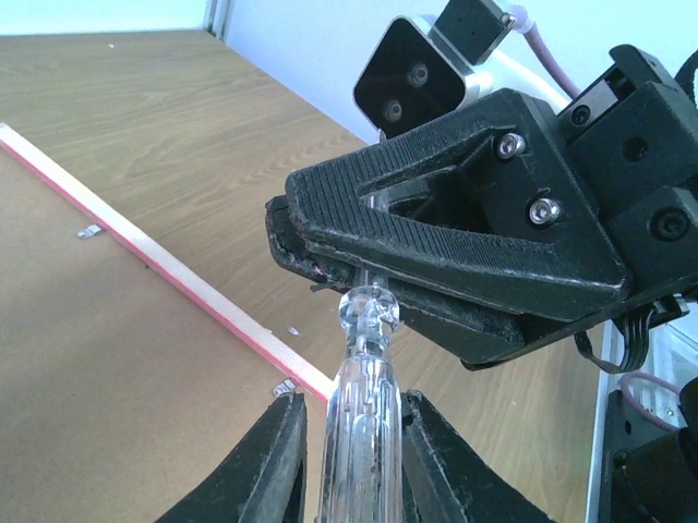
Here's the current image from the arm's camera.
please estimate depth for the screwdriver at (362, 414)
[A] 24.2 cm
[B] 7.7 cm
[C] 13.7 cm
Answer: [B] 7.7 cm
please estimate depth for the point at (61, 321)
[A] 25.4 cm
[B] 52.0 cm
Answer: [A] 25.4 cm
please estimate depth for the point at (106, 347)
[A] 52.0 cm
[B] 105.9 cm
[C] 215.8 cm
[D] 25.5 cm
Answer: [D] 25.5 cm
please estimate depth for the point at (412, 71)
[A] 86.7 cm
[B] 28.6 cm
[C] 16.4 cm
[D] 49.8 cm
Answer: [C] 16.4 cm
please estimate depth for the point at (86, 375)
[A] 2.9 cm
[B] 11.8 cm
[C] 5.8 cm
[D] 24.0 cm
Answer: [D] 24.0 cm
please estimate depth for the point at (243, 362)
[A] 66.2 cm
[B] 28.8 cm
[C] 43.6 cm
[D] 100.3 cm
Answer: [B] 28.8 cm
